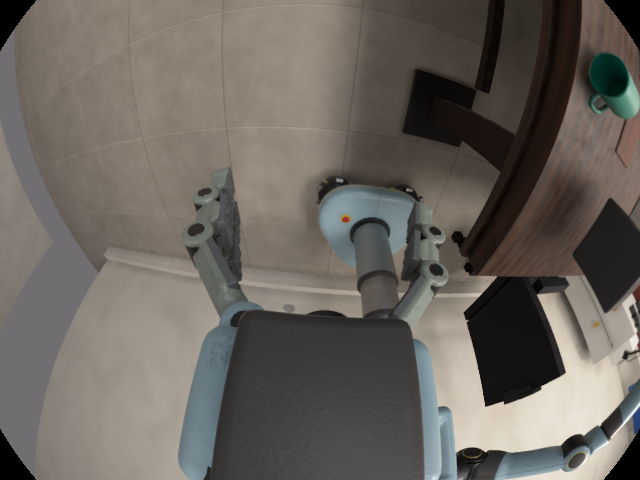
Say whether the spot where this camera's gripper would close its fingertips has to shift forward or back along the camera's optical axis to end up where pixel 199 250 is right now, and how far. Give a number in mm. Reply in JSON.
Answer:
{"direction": "back", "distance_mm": 64}

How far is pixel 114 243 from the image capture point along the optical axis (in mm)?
1633

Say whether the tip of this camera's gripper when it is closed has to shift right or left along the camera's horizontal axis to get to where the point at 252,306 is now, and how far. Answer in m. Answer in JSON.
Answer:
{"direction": "left", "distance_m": 0.023}

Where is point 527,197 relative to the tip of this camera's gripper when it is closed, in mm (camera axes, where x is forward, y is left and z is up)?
(138, -380, 54)

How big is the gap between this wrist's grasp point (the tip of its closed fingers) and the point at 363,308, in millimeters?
671

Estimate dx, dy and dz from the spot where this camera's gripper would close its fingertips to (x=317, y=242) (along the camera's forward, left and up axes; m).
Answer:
(1.325, 0.019, -0.041)

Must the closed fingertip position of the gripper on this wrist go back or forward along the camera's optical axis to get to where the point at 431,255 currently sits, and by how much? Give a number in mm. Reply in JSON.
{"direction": "back", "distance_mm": 40}

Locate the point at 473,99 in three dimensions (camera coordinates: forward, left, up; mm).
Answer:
(734, -725, 663)

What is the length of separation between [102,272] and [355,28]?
9.471ft

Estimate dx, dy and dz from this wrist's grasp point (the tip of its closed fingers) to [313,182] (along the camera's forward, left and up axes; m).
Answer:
(1.022, 0.037, 0.281)

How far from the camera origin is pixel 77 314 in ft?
3.780

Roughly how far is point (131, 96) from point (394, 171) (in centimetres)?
156.2

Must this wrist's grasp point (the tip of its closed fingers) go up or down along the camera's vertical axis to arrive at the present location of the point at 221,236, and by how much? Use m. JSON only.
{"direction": "down", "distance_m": 0.023}

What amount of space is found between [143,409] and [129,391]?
182mm

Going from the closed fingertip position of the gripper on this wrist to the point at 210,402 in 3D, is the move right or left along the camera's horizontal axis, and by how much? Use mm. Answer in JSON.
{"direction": "left", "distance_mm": 28}

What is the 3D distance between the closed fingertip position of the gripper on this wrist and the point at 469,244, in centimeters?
46.5

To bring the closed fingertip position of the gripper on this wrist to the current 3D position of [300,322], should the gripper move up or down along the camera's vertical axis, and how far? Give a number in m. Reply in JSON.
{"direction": "down", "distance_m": 0.038}

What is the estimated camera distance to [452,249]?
1.451m

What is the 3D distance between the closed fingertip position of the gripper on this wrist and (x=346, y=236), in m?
0.934

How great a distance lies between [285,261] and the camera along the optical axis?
161.8 cm
